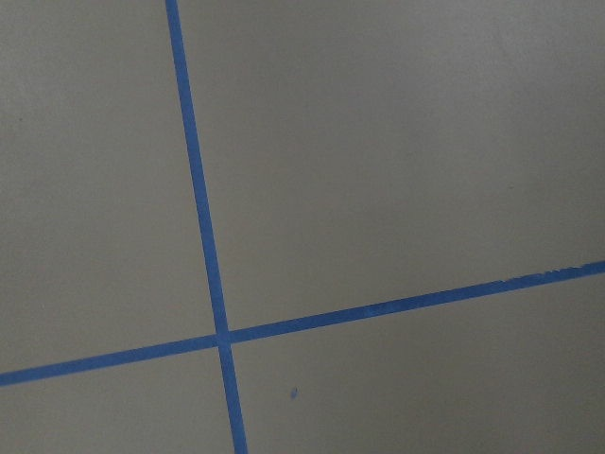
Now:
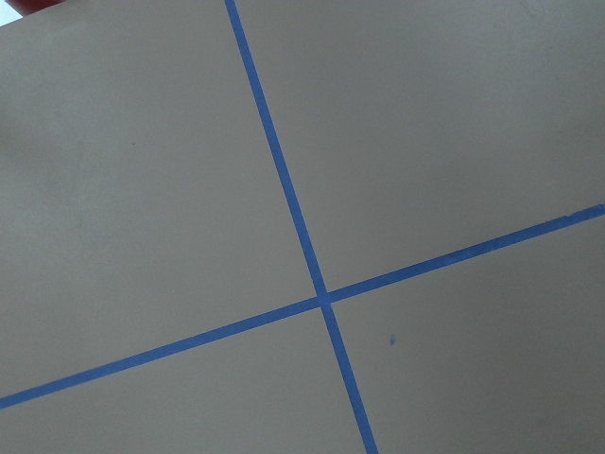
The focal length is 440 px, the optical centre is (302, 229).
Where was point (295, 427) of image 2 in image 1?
out of view
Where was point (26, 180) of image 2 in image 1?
out of view
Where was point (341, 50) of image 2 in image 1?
[289, 50]
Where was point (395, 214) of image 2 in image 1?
[320, 251]
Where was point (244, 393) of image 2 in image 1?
[113, 437]
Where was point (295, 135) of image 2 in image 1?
[219, 141]
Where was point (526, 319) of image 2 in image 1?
[441, 388]
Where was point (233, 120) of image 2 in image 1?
[148, 110]
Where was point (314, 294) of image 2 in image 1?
[213, 331]
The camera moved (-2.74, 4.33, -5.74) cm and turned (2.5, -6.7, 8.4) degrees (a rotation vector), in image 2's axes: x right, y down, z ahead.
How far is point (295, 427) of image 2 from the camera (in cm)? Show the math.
Match in image 1: out of view, so can't triangulate
Depth ≈ 39.7 cm
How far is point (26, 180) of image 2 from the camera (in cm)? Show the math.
Match in image 1: out of view, so can't triangulate
Depth ≈ 46.2 cm
